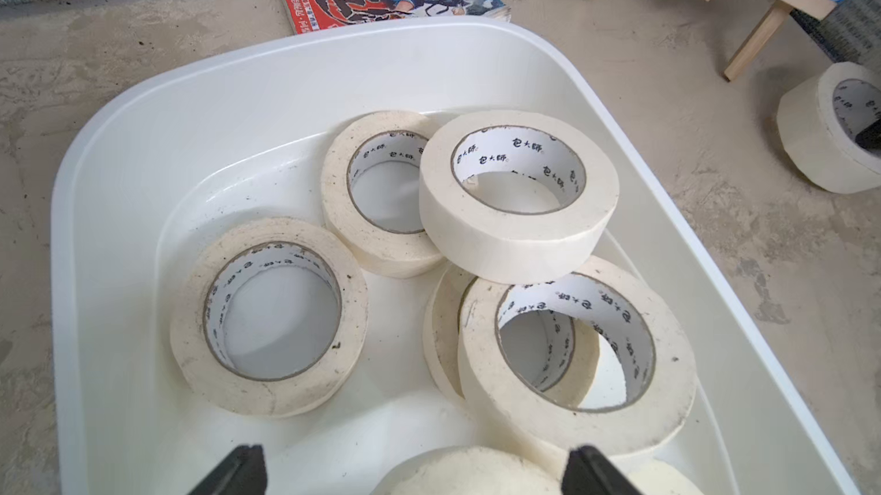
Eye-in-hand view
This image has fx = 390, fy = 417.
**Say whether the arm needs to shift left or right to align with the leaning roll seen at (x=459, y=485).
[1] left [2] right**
[2]

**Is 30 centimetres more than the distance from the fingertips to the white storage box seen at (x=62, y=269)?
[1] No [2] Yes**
[2]

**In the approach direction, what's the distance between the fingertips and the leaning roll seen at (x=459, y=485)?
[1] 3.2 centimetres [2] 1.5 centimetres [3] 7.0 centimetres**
[1]

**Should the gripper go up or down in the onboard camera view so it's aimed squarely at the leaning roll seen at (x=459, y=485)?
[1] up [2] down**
[2]

